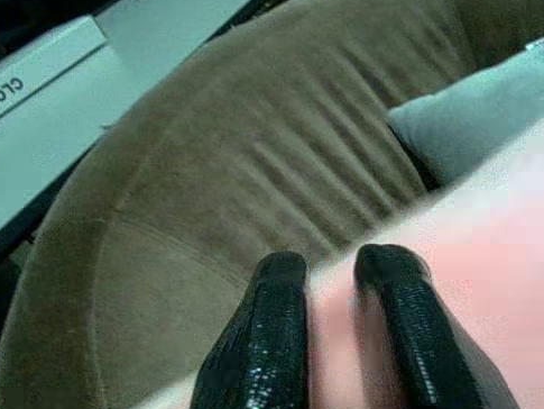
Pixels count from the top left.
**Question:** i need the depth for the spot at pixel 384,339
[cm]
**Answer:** ~6.9 centimeters

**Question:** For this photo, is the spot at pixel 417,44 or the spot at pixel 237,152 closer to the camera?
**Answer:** the spot at pixel 237,152

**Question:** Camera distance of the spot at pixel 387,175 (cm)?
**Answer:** ~51.9 centimeters

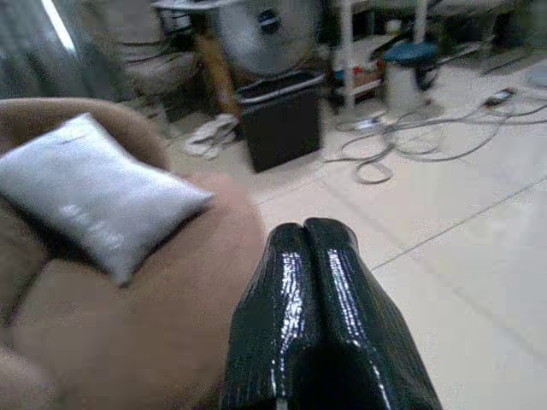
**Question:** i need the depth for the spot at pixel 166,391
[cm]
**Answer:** ~53.0 centimeters

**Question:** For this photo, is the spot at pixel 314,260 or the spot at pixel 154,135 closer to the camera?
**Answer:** the spot at pixel 314,260

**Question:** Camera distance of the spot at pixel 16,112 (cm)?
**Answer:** ~86.2 centimeters

